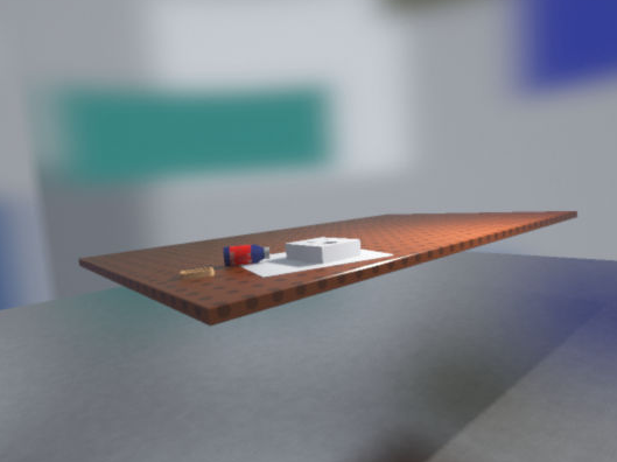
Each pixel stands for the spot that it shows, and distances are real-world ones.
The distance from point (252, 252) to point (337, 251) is 213mm.
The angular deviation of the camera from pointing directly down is 85°.
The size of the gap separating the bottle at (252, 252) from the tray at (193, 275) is 56mm.
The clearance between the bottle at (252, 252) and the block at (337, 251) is 44mm.
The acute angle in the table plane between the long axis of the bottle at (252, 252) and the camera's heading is 85°.
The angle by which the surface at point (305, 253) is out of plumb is 0°.
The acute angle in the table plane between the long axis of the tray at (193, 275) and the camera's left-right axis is 20°.
